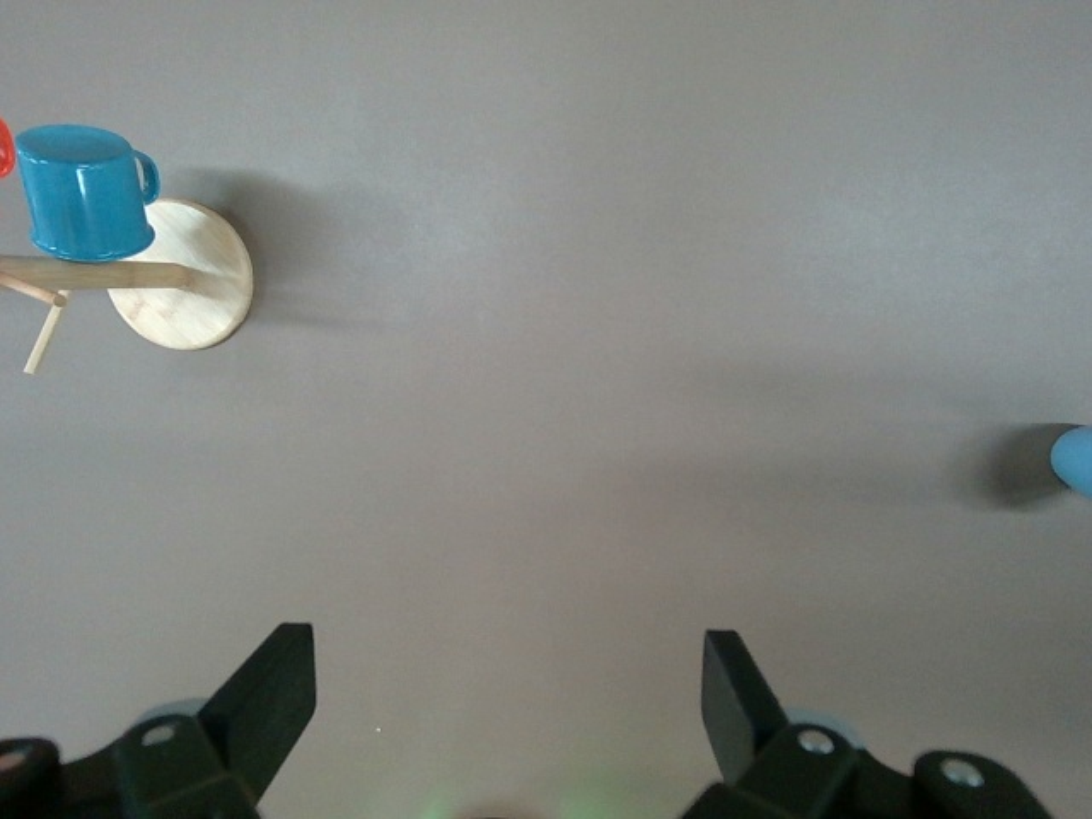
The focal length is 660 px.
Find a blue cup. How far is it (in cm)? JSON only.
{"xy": [89, 186], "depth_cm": 42.5}
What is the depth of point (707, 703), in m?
0.150
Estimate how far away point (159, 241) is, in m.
0.572
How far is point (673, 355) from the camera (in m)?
0.592
